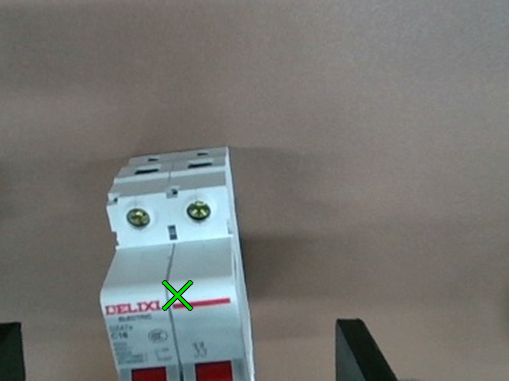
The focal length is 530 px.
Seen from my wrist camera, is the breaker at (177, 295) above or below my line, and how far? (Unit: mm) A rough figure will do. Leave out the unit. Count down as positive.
-22
